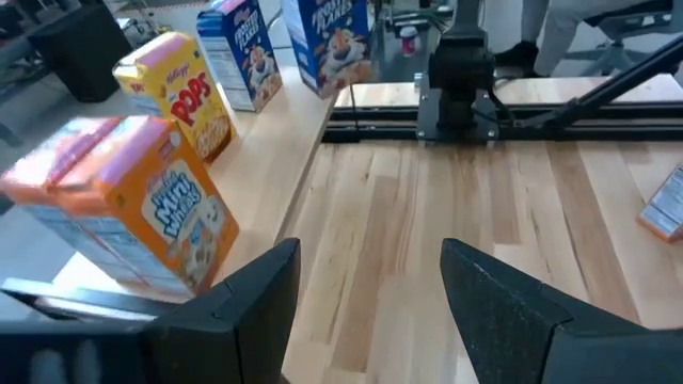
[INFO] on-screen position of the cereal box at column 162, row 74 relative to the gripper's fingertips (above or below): above
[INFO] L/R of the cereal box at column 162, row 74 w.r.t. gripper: left
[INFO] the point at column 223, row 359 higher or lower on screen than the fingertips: lower
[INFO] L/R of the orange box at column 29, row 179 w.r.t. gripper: left
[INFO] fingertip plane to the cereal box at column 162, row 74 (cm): 23
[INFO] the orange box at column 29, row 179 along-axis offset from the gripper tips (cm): 10
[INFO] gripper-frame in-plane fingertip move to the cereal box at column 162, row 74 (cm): 18 to the left; 5 up
